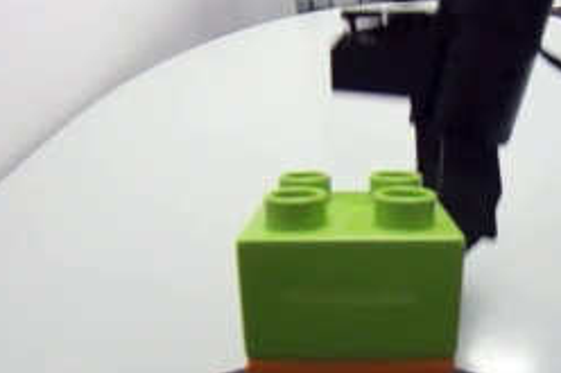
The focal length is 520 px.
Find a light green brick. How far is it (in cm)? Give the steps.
Pixel: (349, 256)
Edge pixels: (238, 265), (460, 265)
Size in pixels = 460 - 238 = 222 px
Physical size ~ 3.4 cm
Depth = focal length * physical size / size in pixels = 520 * 3.4 / 222 = 8.0 cm
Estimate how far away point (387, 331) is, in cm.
7.9
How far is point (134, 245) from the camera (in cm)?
45.8
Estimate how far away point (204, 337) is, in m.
0.368
